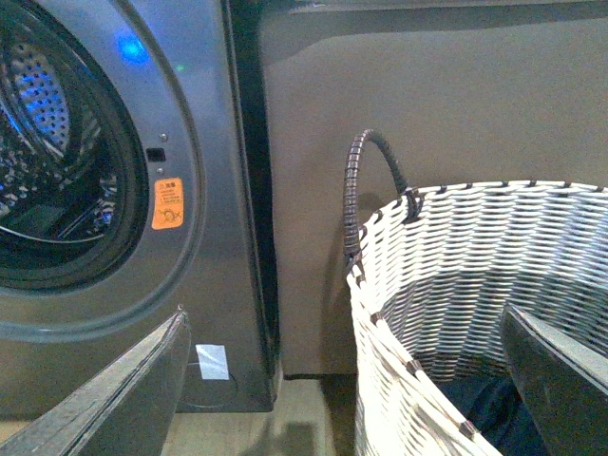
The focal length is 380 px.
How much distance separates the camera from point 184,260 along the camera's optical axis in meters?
0.467

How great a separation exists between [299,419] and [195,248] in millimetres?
366

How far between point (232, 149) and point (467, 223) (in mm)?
274

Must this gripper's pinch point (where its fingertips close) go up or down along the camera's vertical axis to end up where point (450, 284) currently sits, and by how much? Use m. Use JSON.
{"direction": "down", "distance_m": 0.043}

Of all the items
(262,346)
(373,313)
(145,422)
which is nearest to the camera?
(145,422)

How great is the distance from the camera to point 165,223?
17.39 inches

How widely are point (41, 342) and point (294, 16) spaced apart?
55.8cm

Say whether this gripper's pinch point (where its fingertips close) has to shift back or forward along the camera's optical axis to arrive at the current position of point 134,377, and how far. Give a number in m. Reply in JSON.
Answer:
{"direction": "back", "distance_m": 0.028}

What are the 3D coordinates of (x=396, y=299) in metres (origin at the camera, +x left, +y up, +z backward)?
(-0.107, -0.078, -0.440)

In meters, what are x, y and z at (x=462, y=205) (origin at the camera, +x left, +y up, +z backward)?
(-0.173, 0.030, -0.414)

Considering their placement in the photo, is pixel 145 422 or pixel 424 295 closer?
pixel 145 422

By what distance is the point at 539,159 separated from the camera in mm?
414

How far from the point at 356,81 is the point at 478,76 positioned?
12.0 centimetres

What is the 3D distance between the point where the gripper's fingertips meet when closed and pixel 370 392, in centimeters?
17.5

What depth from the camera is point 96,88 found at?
37.0cm

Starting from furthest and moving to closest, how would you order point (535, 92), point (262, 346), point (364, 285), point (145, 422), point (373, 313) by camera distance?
point (262, 346) → point (535, 92) → point (364, 285) → point (373, 313) → point (145, 422)

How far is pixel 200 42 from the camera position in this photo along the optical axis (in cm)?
34.0

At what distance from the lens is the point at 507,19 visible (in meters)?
0.346

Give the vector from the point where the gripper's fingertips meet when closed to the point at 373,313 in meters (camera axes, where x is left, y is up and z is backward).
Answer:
(-0.033, -0.025, -0.121)

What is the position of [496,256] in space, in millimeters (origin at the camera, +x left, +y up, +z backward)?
(-234, -28, -459)

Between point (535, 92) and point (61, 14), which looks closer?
point (61, 14)

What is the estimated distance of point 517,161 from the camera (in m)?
0.415

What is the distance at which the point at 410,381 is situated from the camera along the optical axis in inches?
7.18

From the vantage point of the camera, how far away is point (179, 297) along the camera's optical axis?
49.7cm

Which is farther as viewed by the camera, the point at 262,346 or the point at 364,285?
the point at 262,346

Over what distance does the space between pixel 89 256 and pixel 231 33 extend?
33.1 cm

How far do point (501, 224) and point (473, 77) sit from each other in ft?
0.558
